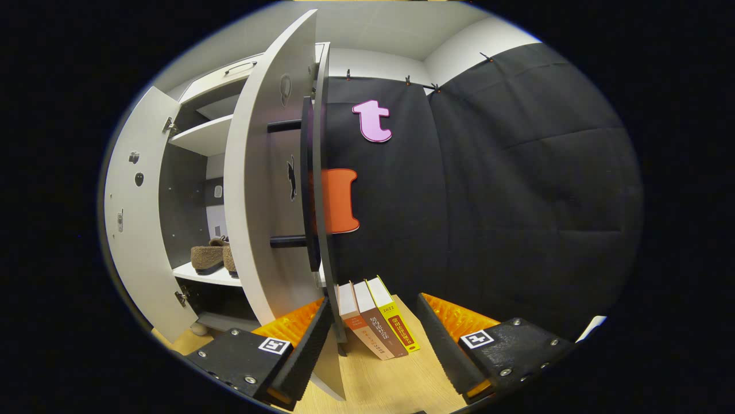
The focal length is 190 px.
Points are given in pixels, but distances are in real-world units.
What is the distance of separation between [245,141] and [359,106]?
38.25 inches

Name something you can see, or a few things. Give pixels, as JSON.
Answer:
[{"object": "shoes", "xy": [209, 256]}]

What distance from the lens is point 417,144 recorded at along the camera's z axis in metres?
0.91

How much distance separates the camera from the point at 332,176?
0.78m

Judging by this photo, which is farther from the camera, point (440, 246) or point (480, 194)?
point (440, 246)

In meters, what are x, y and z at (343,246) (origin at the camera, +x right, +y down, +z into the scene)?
(-0.113, 0.182, 0.813)

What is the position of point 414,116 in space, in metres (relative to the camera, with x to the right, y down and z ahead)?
(0.269, -0.634, 0.921)

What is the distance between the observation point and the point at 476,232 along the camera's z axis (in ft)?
2.67

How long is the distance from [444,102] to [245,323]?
1557mm

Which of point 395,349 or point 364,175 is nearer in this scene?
point 395,349

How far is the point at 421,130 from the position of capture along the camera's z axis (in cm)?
92.3

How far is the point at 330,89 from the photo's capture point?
0.82 m

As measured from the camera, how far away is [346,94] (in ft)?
2.75

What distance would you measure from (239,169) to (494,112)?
1.01 m

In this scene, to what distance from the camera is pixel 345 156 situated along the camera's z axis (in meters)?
0.83

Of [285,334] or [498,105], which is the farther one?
[498,105]

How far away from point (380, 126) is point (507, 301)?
47.19 inches

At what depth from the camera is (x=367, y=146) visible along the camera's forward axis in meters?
0.85
